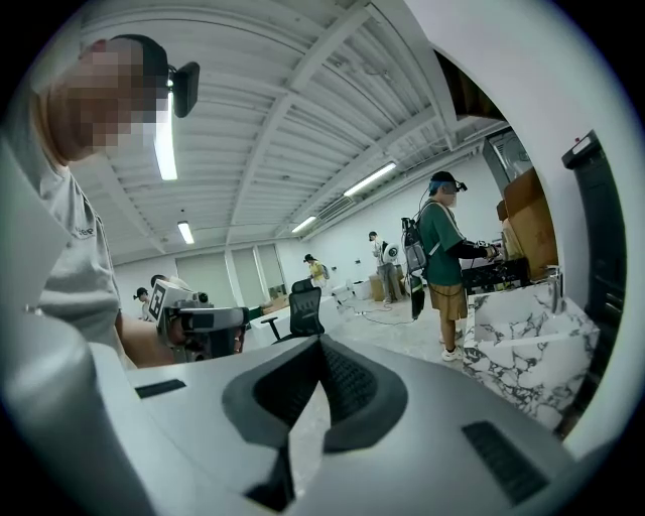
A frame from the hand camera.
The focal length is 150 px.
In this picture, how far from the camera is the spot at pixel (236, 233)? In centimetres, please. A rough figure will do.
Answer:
approximately 412 centimetres
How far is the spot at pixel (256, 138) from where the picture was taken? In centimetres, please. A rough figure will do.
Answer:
approximately 147 centimetres
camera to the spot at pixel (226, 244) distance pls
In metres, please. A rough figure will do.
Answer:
approximately 4.26 metres
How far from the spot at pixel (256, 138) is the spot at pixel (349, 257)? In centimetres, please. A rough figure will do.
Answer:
approximately 389 centimetres
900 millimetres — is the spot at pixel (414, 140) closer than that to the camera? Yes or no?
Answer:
no
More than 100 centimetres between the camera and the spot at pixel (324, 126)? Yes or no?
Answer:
yes
